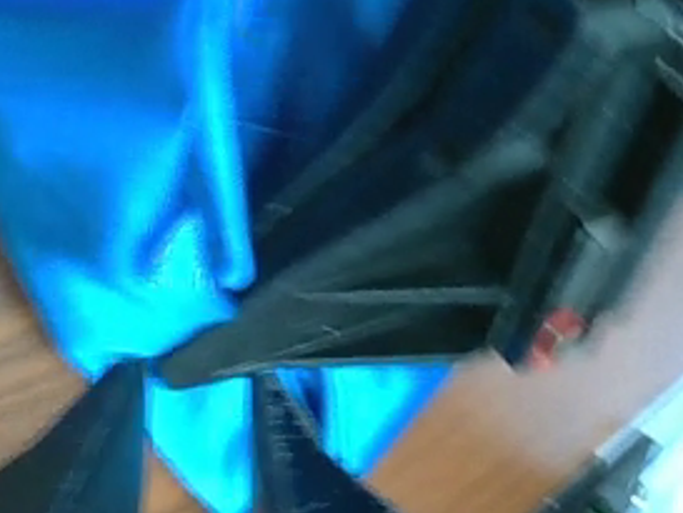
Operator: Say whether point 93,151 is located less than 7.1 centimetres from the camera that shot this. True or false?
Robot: False.
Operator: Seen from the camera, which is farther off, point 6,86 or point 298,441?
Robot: Point 6,86.
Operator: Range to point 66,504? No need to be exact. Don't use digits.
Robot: Nine centimetres.
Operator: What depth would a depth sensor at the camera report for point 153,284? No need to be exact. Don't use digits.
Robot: Twenty centimetres.
